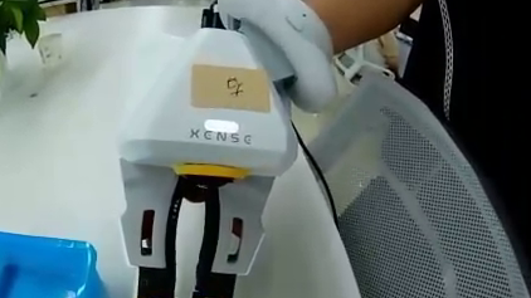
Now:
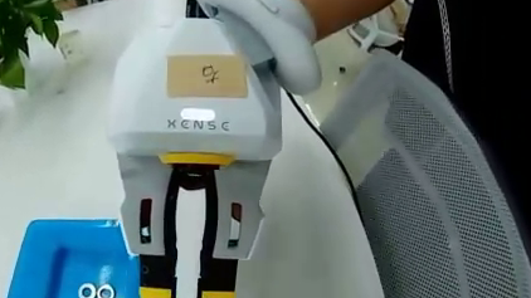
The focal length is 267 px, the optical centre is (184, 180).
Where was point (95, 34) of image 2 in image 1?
[77, 41]
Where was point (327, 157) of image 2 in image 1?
[313, 183]
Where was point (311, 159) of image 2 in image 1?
[294, 184]
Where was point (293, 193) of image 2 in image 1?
[274, 220]
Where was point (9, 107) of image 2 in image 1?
out of view
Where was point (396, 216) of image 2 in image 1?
[385, 248]
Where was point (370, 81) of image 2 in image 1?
[362, 104]
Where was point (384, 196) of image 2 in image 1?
[371, 227]
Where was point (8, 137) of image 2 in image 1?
out of view
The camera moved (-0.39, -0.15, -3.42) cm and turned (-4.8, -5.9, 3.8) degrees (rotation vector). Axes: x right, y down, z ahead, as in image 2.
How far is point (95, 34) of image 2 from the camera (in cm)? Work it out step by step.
Match in image 1: (77, 41)
Lens distortion: too large to triangulate
Depth ≈ 78.2 cm
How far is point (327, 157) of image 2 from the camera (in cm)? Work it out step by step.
Match in image 1: (313, 183)
Lens distortion: too large to triangulate
Depth ≈ 32.9 cm
